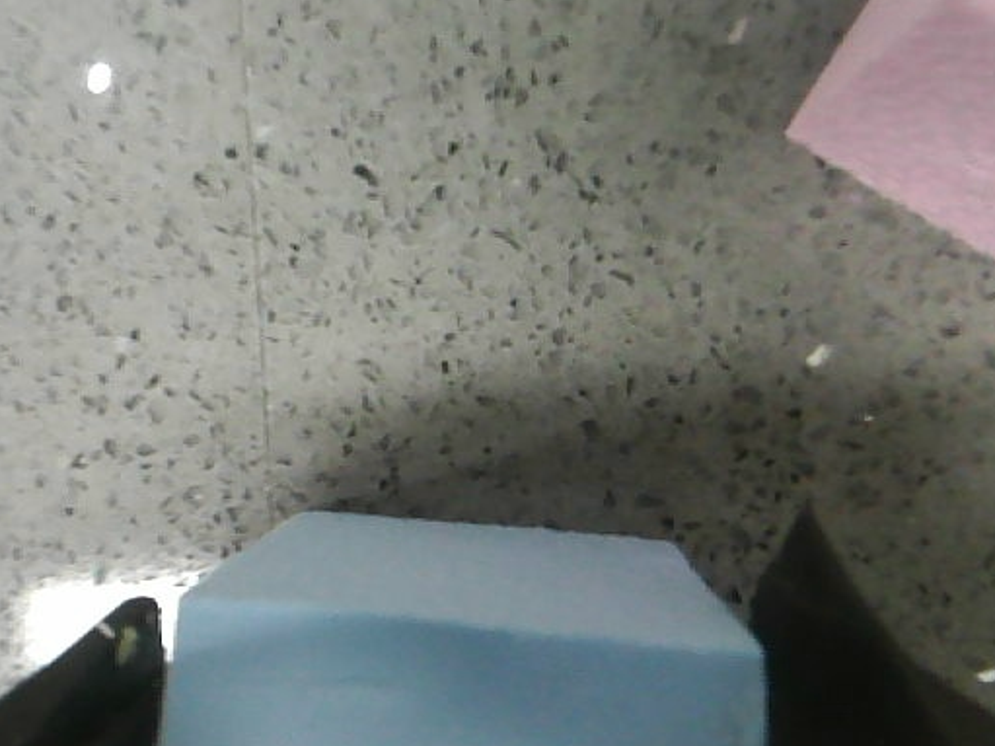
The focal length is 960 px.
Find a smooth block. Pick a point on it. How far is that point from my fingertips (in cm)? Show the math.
Where the fingertips would meet: at (466, 661), depth: about 11.7 cm
Smooth block: at (415, 704), depth: about 9.6 cm
Forward = object depth - fingertip depth = 9.6 - 11.7 = -2.1 cm
Right of the fingertips: about -0.6 cm
Down from the fingertips: about -0.2 cm
Straight-line distance = sqrt(forward^2 + right^2 + down^2) = sqrt((-2.1)^2 + (-0.6)^2 + (-0.2)^2) = 2.2 cm
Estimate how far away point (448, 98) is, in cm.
15.3
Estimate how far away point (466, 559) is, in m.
0.125
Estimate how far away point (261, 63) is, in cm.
15.6
